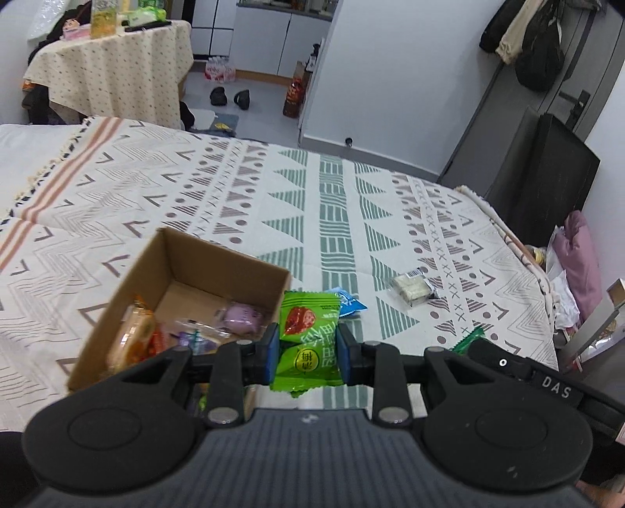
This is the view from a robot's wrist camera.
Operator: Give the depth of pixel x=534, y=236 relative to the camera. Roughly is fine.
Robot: Estimated at 69 cm.
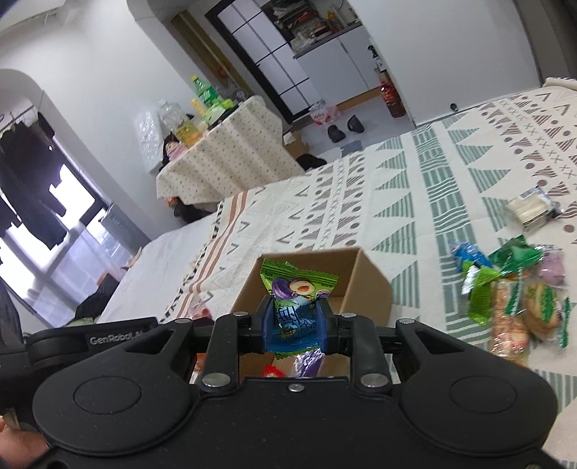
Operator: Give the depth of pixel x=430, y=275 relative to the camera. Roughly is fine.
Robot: Estimated at 30 cm.
